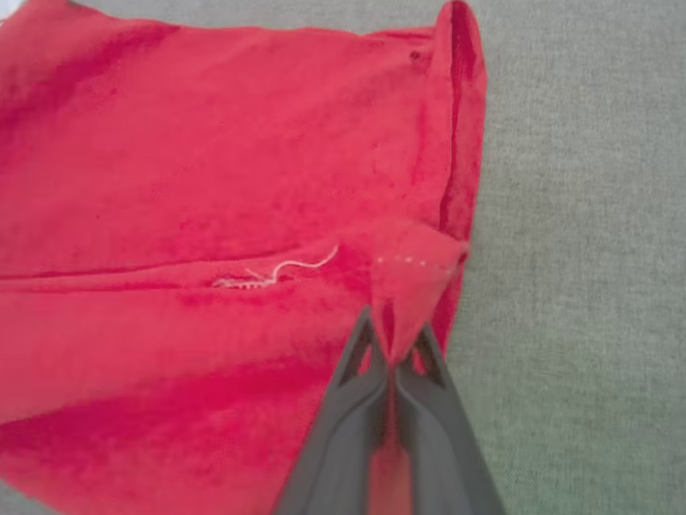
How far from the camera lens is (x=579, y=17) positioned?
0.687 ft

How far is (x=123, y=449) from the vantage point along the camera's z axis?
178mm

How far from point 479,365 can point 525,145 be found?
94 millimetres

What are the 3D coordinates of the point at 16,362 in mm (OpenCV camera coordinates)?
(-122, 39, 182)

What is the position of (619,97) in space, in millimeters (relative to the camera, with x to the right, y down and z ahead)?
(123, -71, 188)

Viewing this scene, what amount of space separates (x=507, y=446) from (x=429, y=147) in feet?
0.382

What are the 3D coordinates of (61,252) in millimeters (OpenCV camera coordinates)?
(-121, -2, 207)

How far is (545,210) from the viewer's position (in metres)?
0.174

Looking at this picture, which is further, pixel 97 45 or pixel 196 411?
pixel 97 45

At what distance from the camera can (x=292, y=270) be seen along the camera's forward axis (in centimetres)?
17.2

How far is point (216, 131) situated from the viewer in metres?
0.216

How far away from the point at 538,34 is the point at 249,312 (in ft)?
0.607

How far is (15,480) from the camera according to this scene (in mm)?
180

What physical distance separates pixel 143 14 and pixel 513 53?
0.215 m

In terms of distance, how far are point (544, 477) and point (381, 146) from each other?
139 mm

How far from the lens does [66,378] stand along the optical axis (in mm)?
178

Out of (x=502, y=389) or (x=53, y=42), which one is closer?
(x=502, y=389)

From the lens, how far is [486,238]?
6.86 inches

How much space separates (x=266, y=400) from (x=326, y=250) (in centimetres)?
5.8

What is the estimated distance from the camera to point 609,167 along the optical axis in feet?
0.579

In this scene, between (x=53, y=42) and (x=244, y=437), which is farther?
(x=53, y=42)
